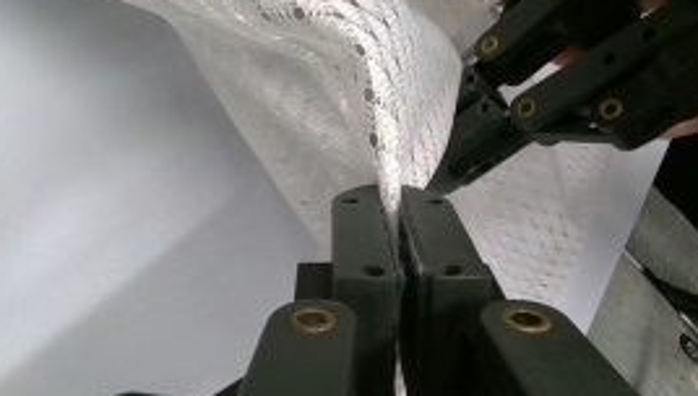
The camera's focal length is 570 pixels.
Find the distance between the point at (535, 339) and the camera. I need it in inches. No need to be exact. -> 3
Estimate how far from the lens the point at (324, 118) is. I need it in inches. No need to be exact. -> 5
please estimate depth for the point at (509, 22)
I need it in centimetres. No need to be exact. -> 16
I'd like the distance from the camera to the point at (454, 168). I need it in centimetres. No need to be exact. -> 17
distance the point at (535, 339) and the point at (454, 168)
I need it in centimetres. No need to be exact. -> 11
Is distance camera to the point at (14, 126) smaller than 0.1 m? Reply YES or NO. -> NO
